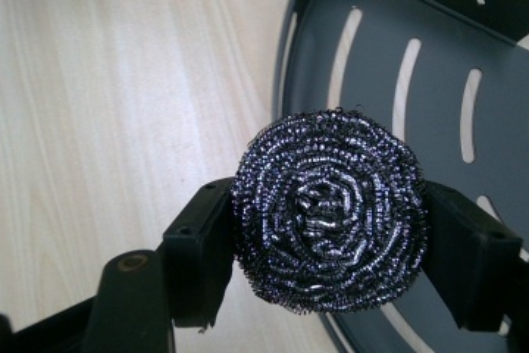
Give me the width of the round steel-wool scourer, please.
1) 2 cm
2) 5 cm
2)
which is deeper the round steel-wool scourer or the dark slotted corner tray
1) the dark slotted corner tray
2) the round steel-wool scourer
1)
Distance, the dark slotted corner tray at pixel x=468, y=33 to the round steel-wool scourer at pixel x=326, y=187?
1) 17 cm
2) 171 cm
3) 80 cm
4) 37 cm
1)
